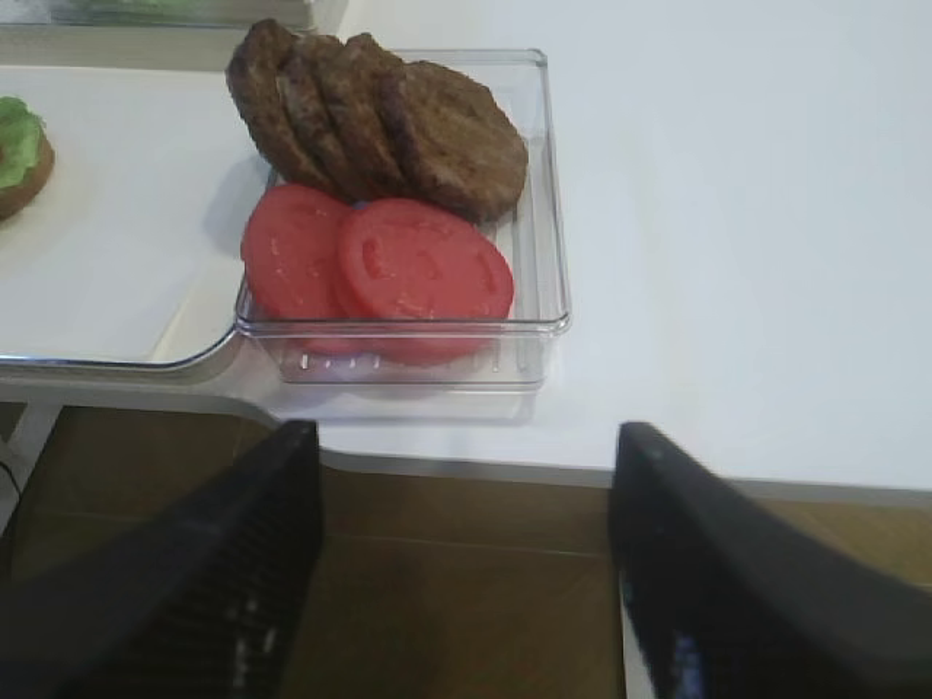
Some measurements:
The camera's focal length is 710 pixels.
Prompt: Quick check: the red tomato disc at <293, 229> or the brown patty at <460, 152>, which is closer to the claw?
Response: The red tomato disc.

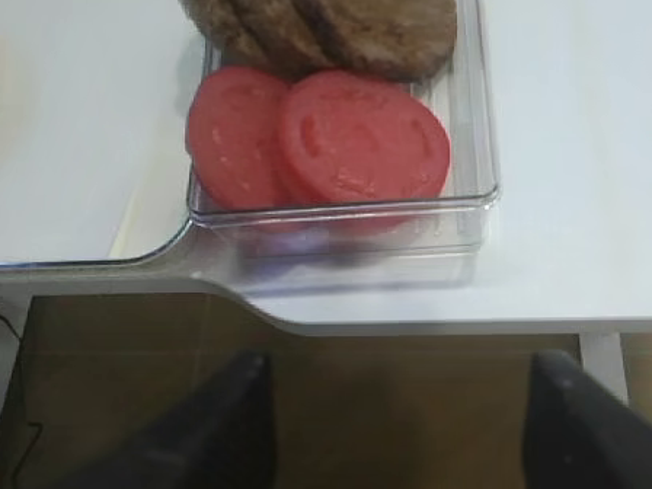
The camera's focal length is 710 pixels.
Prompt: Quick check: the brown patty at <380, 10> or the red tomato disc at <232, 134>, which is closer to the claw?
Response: The red tomato disc.

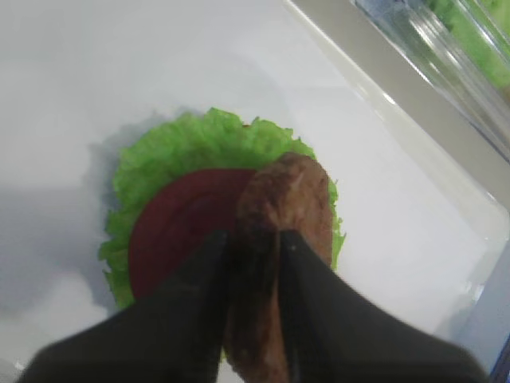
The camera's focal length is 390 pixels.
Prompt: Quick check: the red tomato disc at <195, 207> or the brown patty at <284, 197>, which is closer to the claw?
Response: The brown patty.

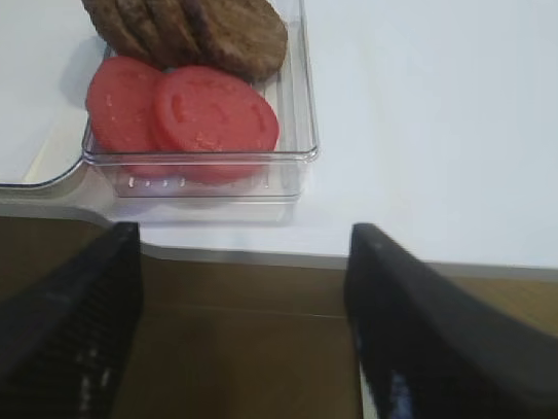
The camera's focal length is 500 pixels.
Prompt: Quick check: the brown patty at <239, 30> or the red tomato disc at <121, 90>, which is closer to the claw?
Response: The red tomato disc.

